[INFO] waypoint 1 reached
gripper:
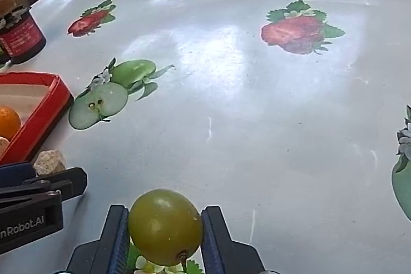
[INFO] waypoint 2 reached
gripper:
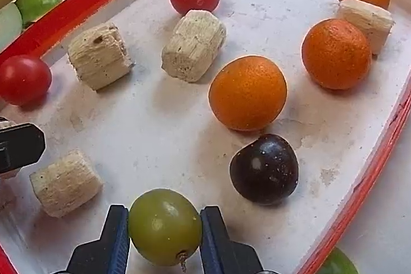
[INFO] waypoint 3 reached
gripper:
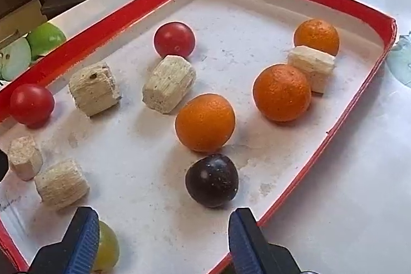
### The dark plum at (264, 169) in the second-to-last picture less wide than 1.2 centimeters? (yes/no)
no

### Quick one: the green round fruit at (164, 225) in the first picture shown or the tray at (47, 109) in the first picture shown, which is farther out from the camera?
Between the tray at (47, 109) in the first picture shown and the green round fruit at (164, 225) in the first picture shown, the more distant from the lens is the tray.

